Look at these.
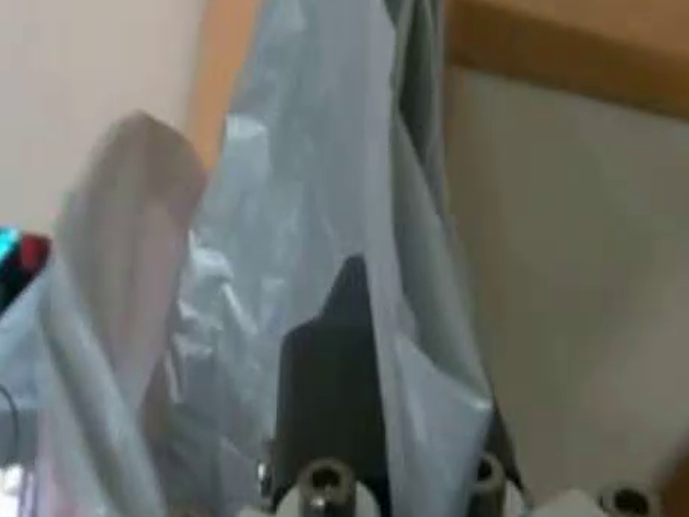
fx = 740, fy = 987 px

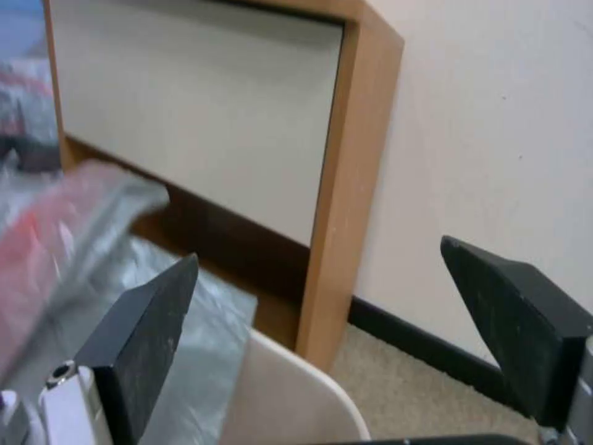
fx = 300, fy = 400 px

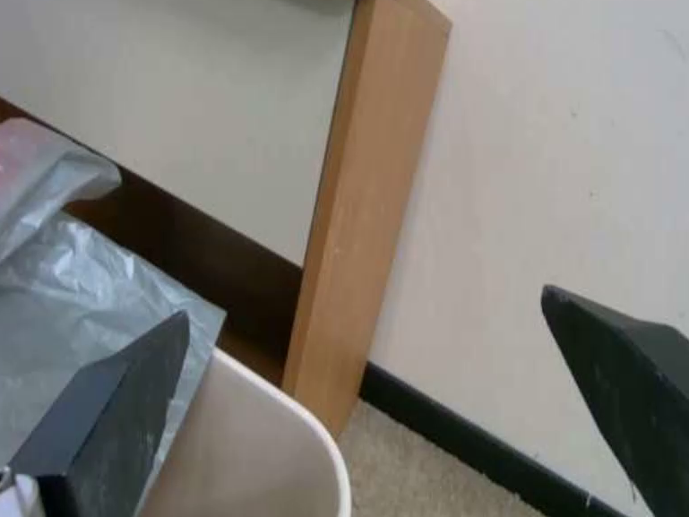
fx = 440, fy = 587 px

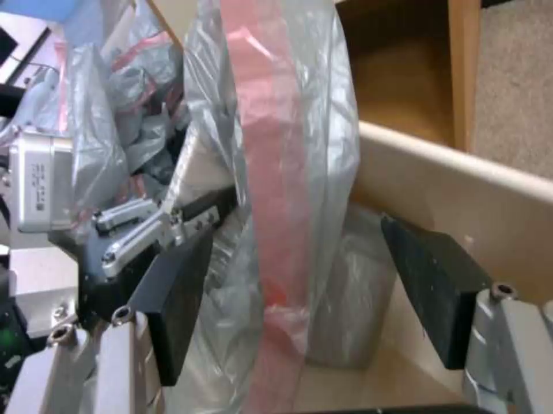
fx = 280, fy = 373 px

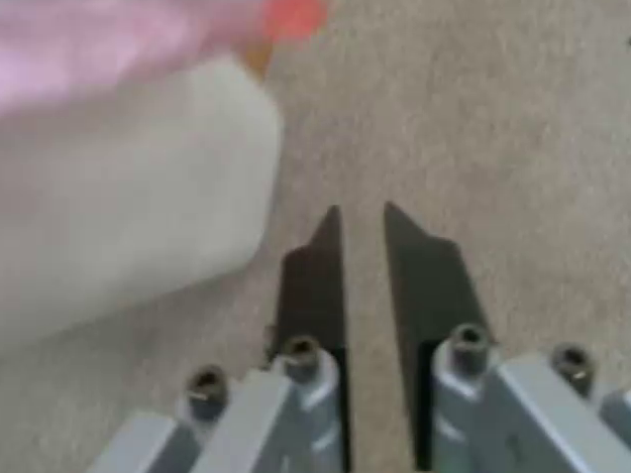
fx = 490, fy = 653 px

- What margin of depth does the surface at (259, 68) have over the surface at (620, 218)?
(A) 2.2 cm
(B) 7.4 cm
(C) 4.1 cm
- B
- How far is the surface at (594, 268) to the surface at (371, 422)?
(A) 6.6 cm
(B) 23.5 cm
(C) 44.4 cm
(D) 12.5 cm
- B
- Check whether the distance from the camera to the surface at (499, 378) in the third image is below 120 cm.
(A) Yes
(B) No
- A
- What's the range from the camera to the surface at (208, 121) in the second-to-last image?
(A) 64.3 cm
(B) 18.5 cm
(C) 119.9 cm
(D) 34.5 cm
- B
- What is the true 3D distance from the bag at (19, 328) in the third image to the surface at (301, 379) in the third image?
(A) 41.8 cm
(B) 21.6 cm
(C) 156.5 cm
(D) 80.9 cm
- B
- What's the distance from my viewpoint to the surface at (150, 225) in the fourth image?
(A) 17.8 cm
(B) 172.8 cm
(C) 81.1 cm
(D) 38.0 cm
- A
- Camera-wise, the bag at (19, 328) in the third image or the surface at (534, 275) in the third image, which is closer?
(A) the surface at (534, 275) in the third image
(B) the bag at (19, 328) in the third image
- B
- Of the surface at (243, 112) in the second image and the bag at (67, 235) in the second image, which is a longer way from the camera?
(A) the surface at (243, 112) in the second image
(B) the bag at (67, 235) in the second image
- A
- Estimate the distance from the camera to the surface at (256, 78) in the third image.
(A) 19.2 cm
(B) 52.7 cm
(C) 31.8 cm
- C
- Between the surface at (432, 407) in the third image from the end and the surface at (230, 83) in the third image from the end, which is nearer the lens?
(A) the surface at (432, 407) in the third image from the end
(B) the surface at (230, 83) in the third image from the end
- B
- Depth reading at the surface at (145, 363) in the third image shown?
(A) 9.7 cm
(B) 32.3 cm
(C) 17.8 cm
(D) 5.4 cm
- A
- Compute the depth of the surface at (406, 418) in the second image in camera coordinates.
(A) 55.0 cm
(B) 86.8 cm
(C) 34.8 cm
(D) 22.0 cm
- A
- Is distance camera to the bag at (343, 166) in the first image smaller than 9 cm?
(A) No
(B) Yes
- A
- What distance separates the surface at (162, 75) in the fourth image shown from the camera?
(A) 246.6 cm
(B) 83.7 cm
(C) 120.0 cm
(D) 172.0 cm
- B
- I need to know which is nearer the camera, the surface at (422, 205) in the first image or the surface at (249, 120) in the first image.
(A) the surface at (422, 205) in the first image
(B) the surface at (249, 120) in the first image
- A
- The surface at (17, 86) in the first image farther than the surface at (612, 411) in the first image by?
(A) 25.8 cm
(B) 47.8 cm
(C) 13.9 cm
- A
